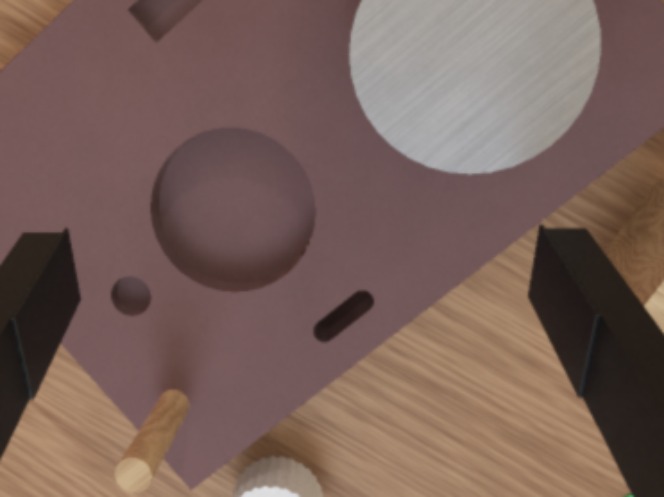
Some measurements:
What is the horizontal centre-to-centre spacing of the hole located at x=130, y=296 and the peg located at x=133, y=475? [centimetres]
3.4

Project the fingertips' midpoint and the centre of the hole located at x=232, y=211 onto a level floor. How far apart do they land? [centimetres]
2.4

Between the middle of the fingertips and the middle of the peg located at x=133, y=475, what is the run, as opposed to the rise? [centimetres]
7.0

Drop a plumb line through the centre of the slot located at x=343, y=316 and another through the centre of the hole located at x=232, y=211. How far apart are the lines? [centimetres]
4.2

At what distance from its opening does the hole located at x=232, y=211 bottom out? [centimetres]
0.8

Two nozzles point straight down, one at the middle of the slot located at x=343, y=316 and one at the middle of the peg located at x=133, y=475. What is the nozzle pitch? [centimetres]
5.5

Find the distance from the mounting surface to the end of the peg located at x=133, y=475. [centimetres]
3.7

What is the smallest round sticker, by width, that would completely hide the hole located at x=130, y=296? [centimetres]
1.2

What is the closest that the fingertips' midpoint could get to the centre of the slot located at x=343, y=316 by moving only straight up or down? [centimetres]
3.0

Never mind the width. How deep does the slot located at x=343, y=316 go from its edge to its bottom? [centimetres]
1.2

